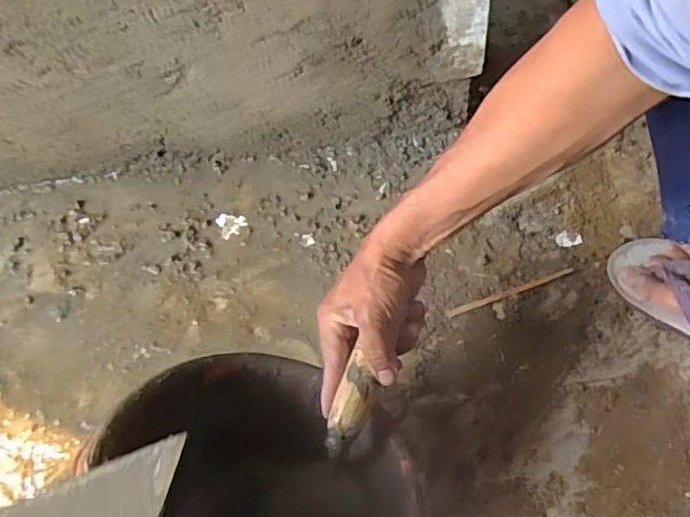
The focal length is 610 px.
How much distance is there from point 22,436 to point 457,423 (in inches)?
17.79

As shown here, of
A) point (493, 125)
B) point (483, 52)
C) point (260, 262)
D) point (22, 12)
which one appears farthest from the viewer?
point (260, 262)

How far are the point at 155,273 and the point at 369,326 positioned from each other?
0.346m

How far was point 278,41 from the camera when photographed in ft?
2.009

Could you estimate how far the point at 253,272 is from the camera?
2.335 ft

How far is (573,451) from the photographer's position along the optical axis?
587mm

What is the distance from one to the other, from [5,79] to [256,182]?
27.2 centimetres

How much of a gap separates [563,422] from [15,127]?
2.173 ft

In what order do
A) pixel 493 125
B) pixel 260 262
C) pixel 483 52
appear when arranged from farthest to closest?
pixel 260 262
pixel 483 52
pixel 493 125

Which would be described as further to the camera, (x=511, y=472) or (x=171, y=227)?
(x=171, y=227)

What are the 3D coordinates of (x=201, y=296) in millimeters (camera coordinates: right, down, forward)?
(-161, 44, 703)

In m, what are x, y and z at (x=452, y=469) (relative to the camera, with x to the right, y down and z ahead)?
(0.108, 0.212, 0.592)

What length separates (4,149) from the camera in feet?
2.376

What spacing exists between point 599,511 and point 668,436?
0.347 ft

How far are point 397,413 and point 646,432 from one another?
25.4 cm

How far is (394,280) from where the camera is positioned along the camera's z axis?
0.470 meters

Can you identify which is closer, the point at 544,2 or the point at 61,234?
the point at 61,234

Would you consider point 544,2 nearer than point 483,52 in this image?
No

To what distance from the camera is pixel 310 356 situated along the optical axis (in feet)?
2.171

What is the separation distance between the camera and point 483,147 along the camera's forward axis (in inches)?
16.11

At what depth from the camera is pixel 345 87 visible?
0.673 metres

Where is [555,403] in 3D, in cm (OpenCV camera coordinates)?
(22.0, 15.2, 61.1)

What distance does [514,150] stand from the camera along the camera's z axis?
397 millimetres
